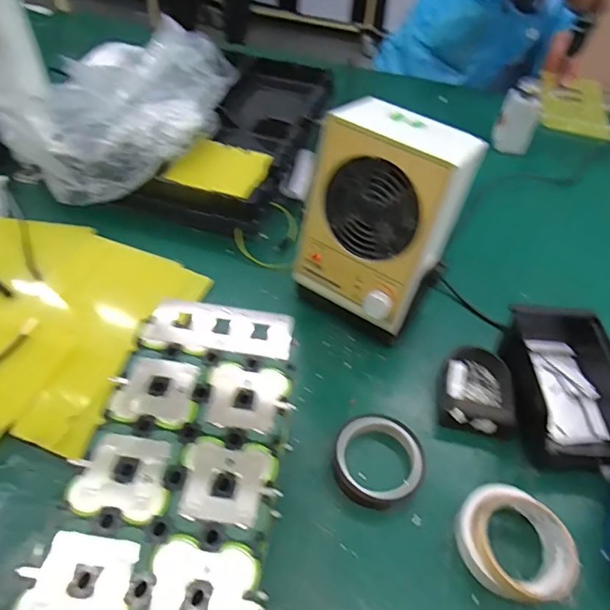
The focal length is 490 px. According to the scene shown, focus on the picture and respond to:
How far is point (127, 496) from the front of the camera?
0.331 meters

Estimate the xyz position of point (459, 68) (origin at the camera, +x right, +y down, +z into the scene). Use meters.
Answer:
(0.340, -0.521, 1.061)

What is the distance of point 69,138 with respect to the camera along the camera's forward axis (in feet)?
2.202

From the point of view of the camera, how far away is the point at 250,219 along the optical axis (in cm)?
68.3

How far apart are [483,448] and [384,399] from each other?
0.382 ft

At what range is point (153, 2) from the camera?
222.4 cm

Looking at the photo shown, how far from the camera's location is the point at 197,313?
0.444m

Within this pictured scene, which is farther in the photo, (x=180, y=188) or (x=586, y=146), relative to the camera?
(x=586, y=146)

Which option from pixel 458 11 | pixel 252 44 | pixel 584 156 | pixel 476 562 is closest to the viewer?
pixel 476 562

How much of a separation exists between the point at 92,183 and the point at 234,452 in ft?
1.534

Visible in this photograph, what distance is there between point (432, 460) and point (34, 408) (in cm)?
41.5

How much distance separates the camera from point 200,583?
30.0 cm

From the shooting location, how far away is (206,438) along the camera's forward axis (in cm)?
36.5

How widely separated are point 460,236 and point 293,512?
48.5cm

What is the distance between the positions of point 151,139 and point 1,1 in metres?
0.241

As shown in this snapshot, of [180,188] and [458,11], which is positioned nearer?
[180,188]

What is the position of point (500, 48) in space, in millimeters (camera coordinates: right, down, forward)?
(421, -553, 1038)

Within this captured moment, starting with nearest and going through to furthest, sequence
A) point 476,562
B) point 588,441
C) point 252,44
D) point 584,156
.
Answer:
1. point 476,562
2. point 588,441
3. point 584,156
4. point 252,44

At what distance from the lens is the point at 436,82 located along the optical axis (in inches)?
43.73

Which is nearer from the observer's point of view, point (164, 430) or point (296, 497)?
point (164, 430)

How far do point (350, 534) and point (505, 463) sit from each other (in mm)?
184

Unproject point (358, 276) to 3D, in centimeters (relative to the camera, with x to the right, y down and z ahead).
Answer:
(6.1, -3.2, 55.1)

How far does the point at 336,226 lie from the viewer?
0.547m
